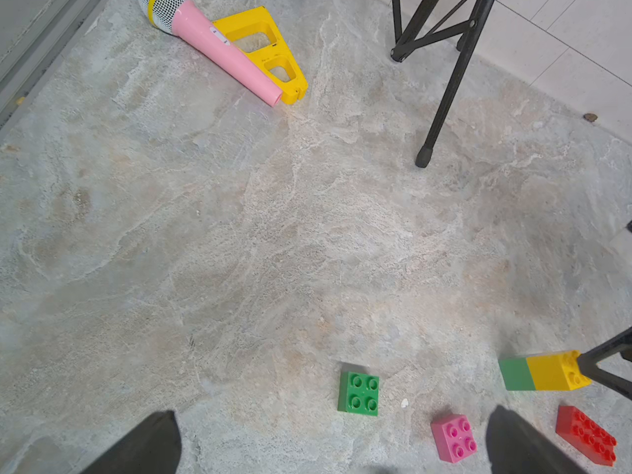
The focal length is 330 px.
Prompt: Which side of the yellow lego brick at column 553, row 369, right or left from the camera's view, is farther from the pink brick at column 451, row 428 for a hand to reach in?
Response: right

Prompt: Suppose I flip the picture like a mirror. Where does the yellow lego brick at column 553, row 369 land relative to the pink brick at column 451, row 428: left or right?
Response: left

